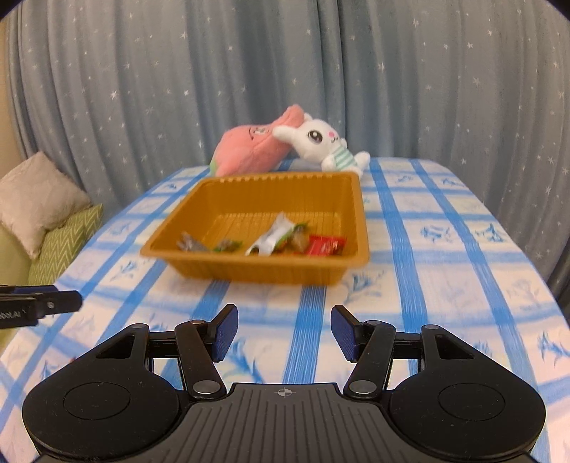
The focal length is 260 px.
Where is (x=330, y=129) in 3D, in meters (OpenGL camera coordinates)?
(0.092, 0.232, -0.485)

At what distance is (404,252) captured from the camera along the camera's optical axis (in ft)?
1.11

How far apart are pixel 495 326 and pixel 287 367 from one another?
0.751 ft

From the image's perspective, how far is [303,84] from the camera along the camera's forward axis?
588mm

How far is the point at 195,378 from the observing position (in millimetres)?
59

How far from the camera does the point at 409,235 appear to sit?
1.198ft

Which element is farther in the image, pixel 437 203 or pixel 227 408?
pixel 437 203

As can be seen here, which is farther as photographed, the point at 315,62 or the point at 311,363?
the point at 315,62

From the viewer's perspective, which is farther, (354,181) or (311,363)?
(354,181)

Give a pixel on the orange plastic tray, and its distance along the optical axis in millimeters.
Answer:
(360, 214), 305 millimeters

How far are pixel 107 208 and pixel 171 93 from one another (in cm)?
63.3

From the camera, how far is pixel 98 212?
844 mm

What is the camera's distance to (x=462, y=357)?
0.07 meters

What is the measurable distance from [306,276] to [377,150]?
53.5cm

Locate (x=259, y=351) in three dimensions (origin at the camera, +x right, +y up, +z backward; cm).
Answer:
(-2.4, -10.2, -24.3)

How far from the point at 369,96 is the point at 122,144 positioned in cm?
83.1

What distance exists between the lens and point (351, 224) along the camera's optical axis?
32.2 centimetres

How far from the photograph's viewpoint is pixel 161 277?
351 mm
